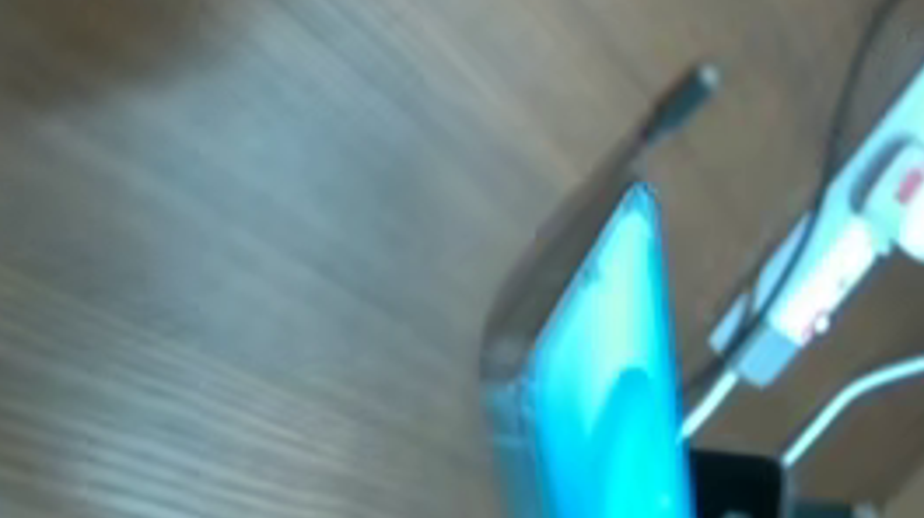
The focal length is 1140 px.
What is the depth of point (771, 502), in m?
0.31
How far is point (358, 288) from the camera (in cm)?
43.2
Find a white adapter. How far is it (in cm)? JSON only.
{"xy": [901, 201], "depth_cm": 55.3}
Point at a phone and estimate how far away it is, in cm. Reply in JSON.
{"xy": [582, 372], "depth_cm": 17.6}
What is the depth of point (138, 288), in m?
0.37
